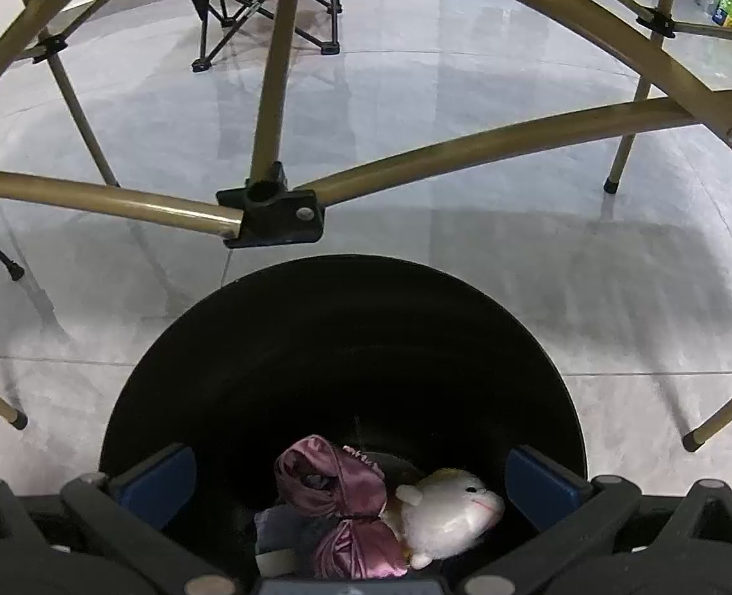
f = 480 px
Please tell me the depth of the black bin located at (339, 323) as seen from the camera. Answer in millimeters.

282 mm

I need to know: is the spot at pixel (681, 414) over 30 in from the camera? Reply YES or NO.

NO

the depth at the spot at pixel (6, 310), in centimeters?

59.9 cm

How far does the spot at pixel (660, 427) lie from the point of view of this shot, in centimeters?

45.7 cm

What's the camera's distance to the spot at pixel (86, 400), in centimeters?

50.5 cm

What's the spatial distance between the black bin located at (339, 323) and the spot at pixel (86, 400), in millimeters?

413 mm

